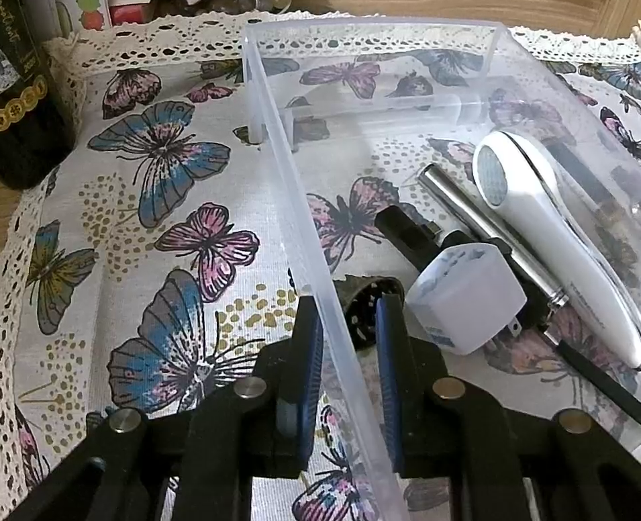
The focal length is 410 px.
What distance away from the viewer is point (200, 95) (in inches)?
10.27

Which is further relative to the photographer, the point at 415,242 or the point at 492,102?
the point at 492,102

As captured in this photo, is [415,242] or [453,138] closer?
[415,242]

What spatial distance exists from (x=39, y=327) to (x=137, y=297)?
0.186ft

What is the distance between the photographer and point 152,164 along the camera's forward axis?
226 millimetres

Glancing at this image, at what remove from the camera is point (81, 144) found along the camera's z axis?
23.3cm

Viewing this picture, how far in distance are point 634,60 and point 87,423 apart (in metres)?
0.579

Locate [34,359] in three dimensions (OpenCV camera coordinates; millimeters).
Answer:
(-134, 51, 157)

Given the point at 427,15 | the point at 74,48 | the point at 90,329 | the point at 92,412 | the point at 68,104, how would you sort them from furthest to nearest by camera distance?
1. the point at 427,15
2. the point at 68,104
3. the point at 74,48
4. the point at 90,329
5. the point at 92,412

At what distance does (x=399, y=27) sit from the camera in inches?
7.64

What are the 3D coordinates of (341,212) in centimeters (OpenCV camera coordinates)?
(1.1, -2.5, 21.4)

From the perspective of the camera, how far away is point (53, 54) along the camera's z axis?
0.212 metres

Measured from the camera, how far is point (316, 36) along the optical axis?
0.190 m

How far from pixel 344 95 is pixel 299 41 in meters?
0.050

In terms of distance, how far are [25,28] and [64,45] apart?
4.9cm

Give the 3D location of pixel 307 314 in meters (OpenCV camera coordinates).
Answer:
(-0.003, 0.014, 0.107)

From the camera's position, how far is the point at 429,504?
0.451 feet

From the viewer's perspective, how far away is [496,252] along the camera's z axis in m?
0.146

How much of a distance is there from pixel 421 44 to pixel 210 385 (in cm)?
20.7

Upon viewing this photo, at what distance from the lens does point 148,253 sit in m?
0.194

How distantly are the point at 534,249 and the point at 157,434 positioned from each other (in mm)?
187

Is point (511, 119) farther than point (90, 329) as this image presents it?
Yes

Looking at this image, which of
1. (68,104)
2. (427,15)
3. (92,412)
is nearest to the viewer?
(92,412)
